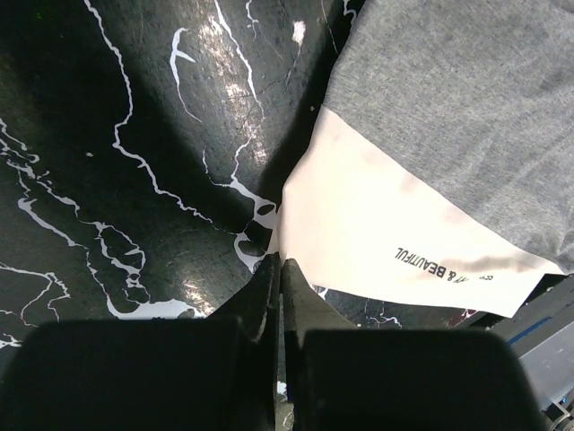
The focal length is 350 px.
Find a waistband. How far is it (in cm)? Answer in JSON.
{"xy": [378, 224], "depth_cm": 17.6}
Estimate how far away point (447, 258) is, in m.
0.219
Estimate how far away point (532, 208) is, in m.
0.231
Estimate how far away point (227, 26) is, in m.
0.102
